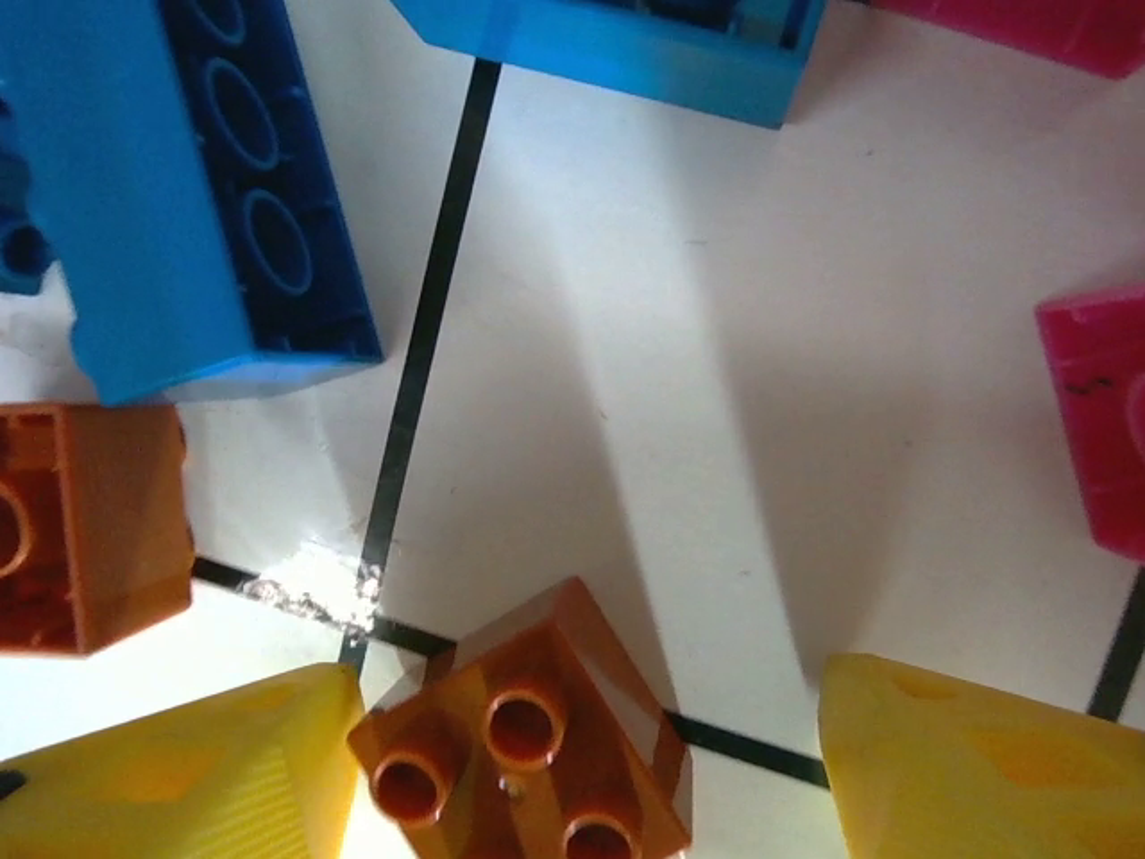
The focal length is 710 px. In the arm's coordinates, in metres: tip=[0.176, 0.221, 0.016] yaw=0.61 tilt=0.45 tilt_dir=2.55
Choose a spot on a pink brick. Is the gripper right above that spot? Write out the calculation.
Pink brick: at (1095, 421)
Spot straight below the gripper: (587, 697)
Offset right in the image ~ 0.062 m
Offset up in the image ~ 0.035 m
Image right, in the arm's axes = (cos(yaw), sin(yaw)) = (cos(0.61), sin(0.61)) = (0.820, 0.573)
Image up, in the arm's axes = (-sin(yaw), cos(yaw)) = (-0.573, 0.820)
Move = offset right * image right + offset up * image up = 0.062 * (0.820, 0.573) + 0.035 * (-0.573, 0.820) = (0.031, 0.064) m
New position = tip + move = (0.176, 0.221) + (0.031, 0.064) = (0.207, 0.285) m
Distance to move = sqrt(0.031**2 + 0.064**2) = 0.071 m
Lined up (within 0.02 m)? 0.071 >= 0.02, so no
